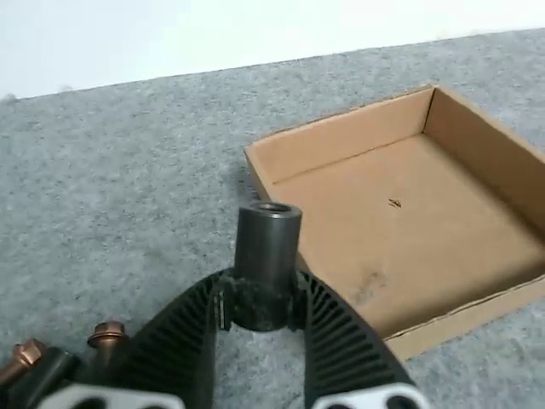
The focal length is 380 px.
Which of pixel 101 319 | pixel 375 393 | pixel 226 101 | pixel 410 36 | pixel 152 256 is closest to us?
pixel 375 393

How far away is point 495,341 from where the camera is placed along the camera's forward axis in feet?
0.63

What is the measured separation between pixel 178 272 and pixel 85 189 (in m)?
0.12

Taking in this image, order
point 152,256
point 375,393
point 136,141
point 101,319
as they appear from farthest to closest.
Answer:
1. point 136,141
2. point 152,256
3. point 101,319
4. point 375,393

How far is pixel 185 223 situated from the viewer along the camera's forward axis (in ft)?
0.88

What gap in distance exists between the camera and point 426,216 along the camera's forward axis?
249 mm

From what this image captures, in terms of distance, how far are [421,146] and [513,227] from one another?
9.1 centimetres

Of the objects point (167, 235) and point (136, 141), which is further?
point (136, 141)

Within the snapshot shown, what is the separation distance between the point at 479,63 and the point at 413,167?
0.589 ft

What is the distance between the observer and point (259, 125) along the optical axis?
34.1 cm

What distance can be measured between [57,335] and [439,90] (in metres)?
0.29

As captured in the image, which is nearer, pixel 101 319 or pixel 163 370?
pixel 163 370

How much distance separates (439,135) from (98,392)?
0.28 meters

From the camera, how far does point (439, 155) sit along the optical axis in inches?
11.37

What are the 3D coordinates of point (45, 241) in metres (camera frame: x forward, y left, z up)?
(0.267, 0.164, -0.025)

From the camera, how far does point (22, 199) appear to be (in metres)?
0.30

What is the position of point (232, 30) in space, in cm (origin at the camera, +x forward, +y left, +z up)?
(39.4, 5.1, 17.8)

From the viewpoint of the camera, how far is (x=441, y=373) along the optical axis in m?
0.18

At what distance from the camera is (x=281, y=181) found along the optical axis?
28.5 cm

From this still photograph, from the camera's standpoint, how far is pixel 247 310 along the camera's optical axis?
11.3cm

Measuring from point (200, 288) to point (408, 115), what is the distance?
0.774ft

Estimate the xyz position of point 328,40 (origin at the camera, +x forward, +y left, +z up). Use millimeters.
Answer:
(413, -49, 176)

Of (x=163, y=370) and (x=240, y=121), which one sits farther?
(x=240, y=121)
